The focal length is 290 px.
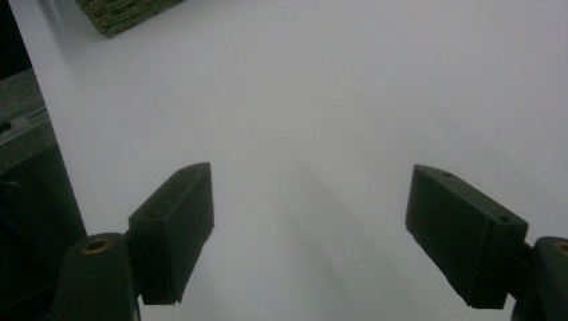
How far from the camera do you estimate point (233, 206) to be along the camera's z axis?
0.20m

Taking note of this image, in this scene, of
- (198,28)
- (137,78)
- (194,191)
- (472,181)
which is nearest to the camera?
(194,191)

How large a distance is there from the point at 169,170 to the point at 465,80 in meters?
0.24

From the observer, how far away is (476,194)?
0.252 feet

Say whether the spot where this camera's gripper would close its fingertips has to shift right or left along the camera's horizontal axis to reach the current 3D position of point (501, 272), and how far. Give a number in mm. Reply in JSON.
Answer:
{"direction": "right", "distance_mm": 43}

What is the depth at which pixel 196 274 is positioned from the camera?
6.91 inches

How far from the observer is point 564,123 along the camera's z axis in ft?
0.65

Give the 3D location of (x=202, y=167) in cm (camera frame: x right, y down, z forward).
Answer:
(-2.6, 0.2, 9.4)

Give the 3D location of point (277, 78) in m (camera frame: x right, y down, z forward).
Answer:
(-0.005, -0.070, 0.249)

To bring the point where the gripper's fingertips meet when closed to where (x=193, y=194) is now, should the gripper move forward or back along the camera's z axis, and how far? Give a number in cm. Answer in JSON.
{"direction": "back", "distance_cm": 3.0}

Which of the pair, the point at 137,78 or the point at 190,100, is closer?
the point at 190,100

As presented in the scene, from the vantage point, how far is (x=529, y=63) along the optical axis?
0.740 ft

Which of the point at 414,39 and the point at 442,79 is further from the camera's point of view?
the point at 414,39

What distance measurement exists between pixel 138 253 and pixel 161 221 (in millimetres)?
10

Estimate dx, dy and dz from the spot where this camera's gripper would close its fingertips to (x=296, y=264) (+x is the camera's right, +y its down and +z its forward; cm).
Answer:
(-0.1, 5.5, 5.9)

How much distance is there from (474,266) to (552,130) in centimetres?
19.0

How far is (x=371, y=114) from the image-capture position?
219 millimetres

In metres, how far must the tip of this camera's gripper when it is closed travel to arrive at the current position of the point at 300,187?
0.08

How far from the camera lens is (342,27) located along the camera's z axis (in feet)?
0.90

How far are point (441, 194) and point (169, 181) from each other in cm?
7.8

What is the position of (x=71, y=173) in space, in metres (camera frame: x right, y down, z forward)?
(-0.165, 0.010, 0.225)

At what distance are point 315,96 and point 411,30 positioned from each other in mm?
114

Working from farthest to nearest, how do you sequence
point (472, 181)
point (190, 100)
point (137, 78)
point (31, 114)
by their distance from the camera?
point (31, 114), point (137, 78), point (190, 100), point (472, 181)

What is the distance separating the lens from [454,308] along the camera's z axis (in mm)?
151

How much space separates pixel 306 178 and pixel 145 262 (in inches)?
5.53

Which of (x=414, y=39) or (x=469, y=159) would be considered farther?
(x=414, y=39)

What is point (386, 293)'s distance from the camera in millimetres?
158
